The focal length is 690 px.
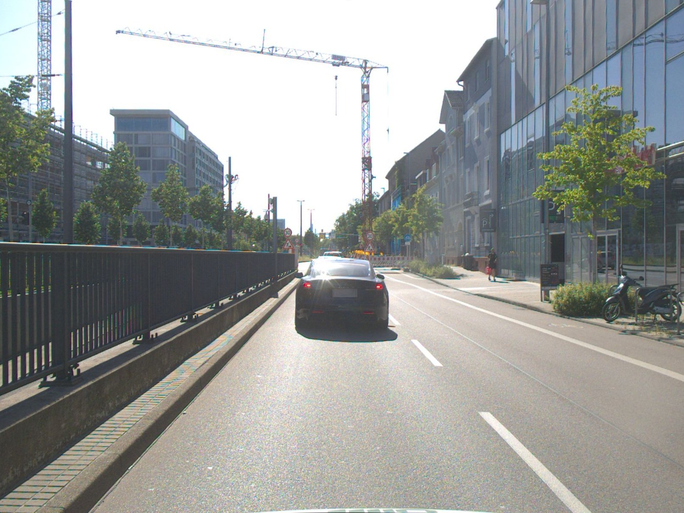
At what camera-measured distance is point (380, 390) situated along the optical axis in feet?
25.6

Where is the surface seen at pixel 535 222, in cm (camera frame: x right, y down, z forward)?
(1076, -177, 3843)

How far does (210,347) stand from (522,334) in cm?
704

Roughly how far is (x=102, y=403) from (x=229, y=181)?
59965 millimetres

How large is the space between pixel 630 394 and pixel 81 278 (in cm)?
609

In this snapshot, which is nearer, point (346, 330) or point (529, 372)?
point (529, 372)

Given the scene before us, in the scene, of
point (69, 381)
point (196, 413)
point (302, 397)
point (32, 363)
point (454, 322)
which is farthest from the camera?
point (454, 322)

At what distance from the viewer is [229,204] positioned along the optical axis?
60033 millimetres

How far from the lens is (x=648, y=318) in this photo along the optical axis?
54.8 feet

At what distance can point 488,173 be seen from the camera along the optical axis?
49.3 m

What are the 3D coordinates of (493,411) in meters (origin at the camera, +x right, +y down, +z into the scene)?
(1.55, 1.50, 7.02)

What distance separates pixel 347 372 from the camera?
30.0ft

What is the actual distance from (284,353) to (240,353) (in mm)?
658

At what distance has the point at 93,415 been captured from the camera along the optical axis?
5310mm

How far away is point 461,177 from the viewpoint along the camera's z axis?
197ft

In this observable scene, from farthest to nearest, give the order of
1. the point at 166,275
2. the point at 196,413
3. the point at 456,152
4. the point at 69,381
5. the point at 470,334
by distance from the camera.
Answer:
the point at 456,152 > the point at 470,334 > the point at 166,275 > the point at 196,413 > the point at 69,381

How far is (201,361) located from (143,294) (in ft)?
4.90

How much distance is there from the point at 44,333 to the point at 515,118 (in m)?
40.4

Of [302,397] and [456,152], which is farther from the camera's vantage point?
[456,152]

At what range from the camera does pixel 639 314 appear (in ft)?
54.0

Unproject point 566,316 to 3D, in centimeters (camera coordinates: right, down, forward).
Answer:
(635, 161, 1947)

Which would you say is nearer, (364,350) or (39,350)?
(39,350)

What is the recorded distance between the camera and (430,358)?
34.3ft
